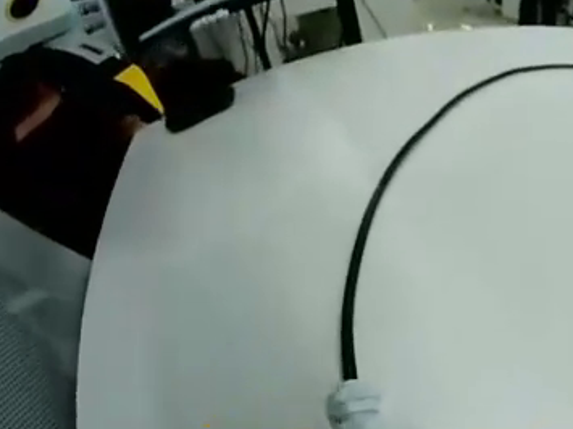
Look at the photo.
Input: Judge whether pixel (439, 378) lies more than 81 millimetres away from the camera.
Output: yes
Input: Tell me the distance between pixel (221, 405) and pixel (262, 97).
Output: 364 millimetres
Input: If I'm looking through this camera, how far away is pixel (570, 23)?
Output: 2177 millimetres
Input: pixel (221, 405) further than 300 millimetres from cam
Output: no
